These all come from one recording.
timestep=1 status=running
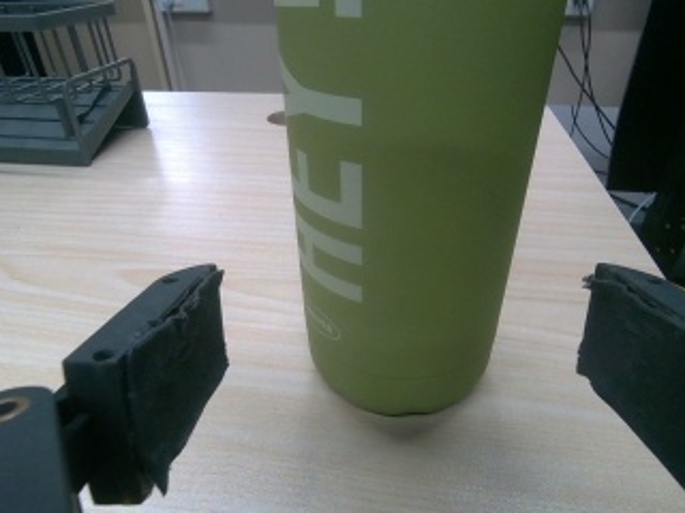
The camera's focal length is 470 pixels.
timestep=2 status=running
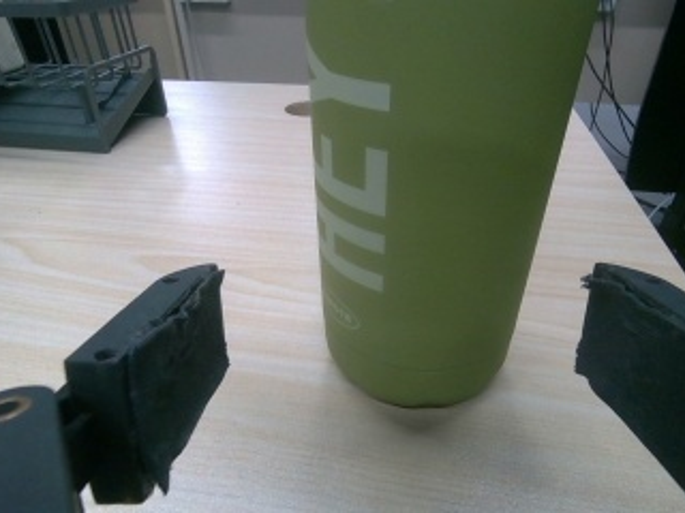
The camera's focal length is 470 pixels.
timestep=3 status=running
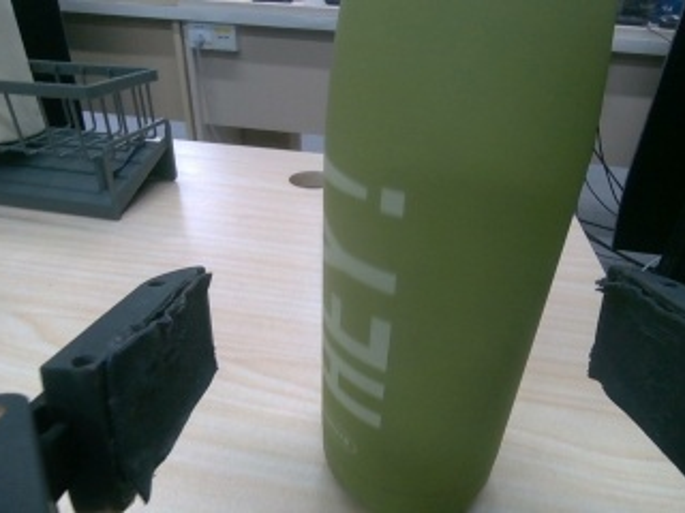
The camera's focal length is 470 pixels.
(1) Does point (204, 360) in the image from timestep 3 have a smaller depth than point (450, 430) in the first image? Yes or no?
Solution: yes
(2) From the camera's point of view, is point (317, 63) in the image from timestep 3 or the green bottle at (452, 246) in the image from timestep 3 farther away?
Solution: point (317, 63) in the image from timestep 3
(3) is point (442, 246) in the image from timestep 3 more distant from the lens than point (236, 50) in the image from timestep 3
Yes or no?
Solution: no
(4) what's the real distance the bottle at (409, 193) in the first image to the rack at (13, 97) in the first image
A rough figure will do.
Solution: 422 millimeters
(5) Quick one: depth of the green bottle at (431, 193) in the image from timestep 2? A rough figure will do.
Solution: 111 millimeters
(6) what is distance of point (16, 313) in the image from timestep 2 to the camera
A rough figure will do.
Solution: 210 millimeters
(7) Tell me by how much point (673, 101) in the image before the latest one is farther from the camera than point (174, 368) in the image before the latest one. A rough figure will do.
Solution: 1102 millimeters
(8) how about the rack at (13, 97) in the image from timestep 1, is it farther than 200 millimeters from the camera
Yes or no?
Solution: yes
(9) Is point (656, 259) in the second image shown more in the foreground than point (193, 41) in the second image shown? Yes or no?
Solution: yes
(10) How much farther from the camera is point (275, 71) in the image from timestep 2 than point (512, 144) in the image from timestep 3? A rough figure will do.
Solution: 1578 millimeters
